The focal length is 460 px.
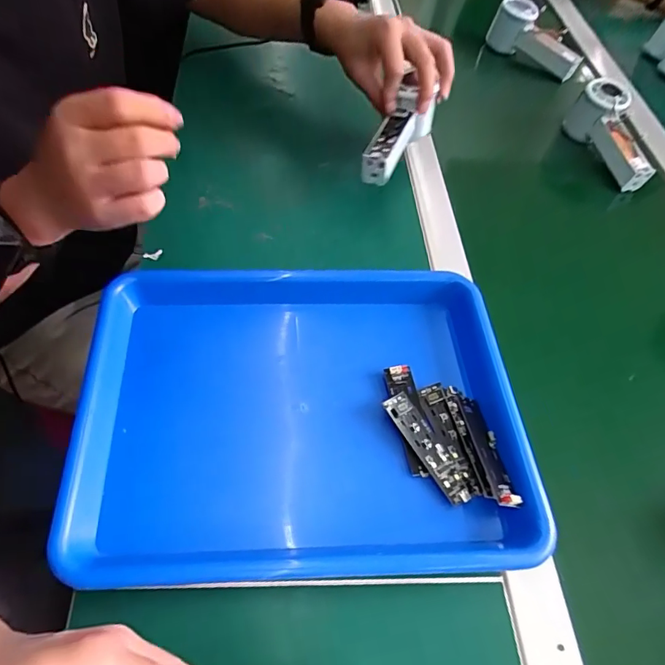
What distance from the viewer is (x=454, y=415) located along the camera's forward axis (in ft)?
1.242

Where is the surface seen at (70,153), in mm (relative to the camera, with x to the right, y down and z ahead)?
(-172, -117, 292)

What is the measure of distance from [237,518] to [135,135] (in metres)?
0.273

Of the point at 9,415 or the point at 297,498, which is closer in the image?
the point at 297,498

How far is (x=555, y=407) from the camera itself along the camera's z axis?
1.089m

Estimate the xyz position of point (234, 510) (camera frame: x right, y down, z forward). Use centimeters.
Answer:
(-7.4, 13.2, 33.4)

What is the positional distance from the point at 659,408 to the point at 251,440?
3.140ft

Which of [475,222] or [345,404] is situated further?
[475,222]

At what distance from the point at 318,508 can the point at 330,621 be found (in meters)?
0.073

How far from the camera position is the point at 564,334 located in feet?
3.348

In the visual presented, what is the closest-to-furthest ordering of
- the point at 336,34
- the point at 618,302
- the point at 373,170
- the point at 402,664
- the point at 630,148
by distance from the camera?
1. the point at 402,664
2. the point at 373,170
3. the point at 336,34
4. the point at 630,148
5. the point at 618,302

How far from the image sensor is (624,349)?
0.995m

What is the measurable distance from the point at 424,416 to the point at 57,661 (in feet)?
0.921

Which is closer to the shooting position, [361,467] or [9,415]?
[361,467]

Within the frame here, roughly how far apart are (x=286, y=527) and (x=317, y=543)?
2.5 centimetres

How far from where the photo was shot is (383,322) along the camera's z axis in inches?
17.78

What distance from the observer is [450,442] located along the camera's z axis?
0.372 m

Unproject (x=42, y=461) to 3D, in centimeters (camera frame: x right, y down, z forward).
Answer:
(-75.9, 33.6, 113.5)

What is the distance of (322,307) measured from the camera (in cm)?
43.9

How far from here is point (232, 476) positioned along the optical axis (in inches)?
13.70

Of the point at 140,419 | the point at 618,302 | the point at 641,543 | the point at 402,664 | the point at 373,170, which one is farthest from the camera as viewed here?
the point at 618,302

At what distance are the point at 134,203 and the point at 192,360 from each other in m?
0.141

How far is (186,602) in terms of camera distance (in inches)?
11.89
